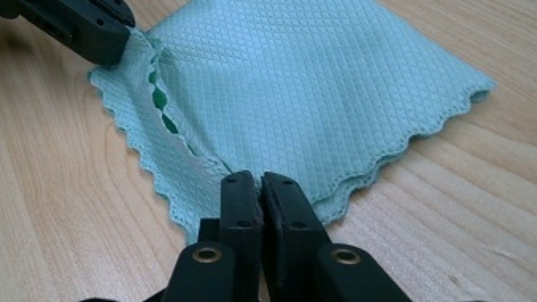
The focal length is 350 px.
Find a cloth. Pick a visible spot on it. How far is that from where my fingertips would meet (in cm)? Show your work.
Where the fingertips would meet: pixel (255, 210), depth ≈ 11.2 cm
Cloth: pixel (291, 88), depth ≈ 13.2 cm
Ahead = object depth − fingertip depth = 13.2 − 11.2 = 2.0 cm
Right of the fingertips ≈ 1.5 cm
Down from the fingertips ≈ -4.6 cm
Straight-line distance = √(ahead² + right² + down²) = √(2.0² + 1.5² + (-4.6)²) = 5.2 cm
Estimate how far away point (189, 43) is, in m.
0.158
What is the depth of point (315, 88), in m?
0.129
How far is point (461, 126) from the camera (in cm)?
12.4
